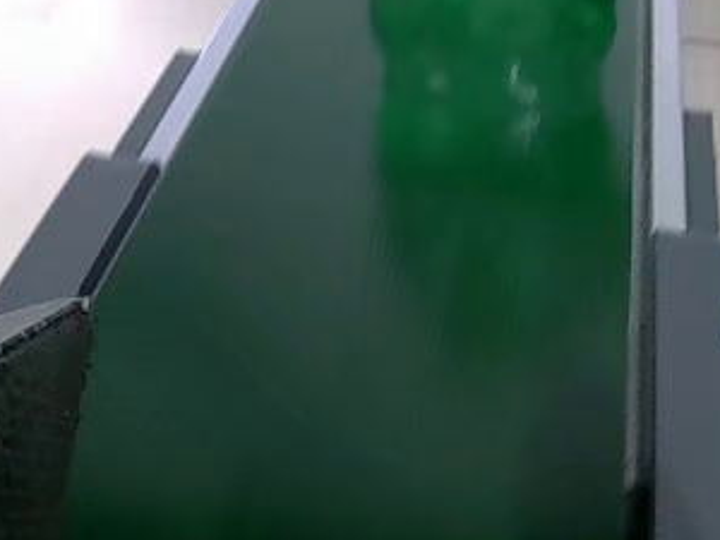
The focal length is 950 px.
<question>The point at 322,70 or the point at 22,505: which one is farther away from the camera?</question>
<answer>the point at 322,70</answer>
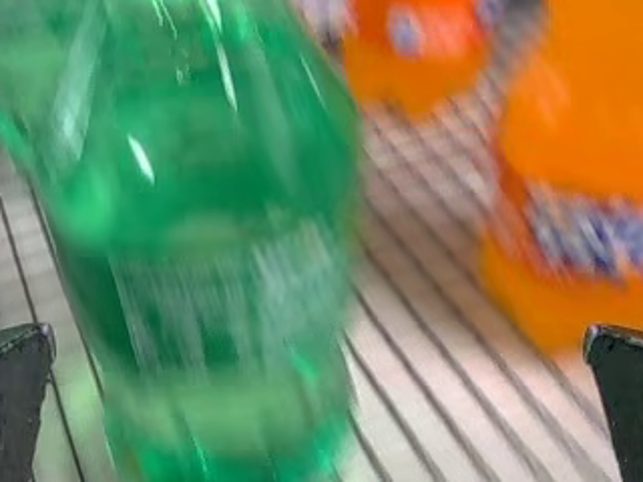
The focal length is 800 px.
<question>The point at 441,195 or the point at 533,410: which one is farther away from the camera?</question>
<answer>the point at 441,195</answer>
